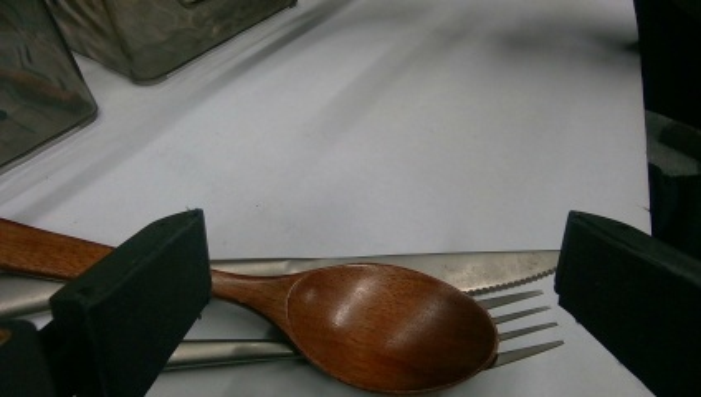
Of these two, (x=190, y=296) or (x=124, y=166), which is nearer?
(x=190, y=296)

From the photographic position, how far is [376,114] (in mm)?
205

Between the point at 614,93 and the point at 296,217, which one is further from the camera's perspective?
the point at 614,93

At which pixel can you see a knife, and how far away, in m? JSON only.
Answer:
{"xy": [463, 268], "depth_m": 0.143}

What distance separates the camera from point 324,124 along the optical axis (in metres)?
0.194

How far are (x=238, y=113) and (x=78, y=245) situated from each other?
0.101 meters

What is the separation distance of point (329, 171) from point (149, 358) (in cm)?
11.9

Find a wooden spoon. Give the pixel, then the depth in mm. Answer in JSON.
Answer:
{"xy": [364, 323], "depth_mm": 114}

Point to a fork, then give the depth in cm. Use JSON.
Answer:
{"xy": [516, 318], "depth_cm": 13.5}

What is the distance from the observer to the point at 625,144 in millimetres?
217

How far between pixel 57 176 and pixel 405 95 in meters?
0.182

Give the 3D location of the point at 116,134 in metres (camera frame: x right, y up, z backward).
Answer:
(-0.112, 0.031, -0.171)

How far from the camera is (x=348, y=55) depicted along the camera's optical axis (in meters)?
0.242

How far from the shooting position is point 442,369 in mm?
104

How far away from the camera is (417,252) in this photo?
149 mm

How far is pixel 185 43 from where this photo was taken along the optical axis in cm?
20.2

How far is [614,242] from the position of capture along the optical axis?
0.068m

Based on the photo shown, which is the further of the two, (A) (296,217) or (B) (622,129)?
(B) (622,129)

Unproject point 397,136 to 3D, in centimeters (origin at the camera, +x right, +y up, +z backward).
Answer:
(2.5, 3.4, -19.5)

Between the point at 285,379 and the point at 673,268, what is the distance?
10.2cm
